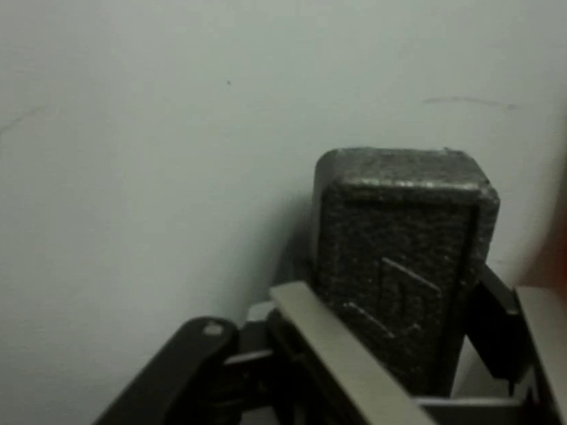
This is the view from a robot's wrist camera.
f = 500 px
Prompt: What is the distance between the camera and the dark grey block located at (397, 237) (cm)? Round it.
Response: Approx. 14 centimeters

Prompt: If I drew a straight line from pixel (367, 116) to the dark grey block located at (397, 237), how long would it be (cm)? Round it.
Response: Approx. 5 centimeters

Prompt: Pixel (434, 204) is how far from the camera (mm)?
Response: Approx. 136 millimeters

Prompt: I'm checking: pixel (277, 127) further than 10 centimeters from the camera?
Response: Yep

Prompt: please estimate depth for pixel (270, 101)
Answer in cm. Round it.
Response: Approx. 16 centimeters

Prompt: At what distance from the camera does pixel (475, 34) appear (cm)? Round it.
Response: Approx. 15 centimeters

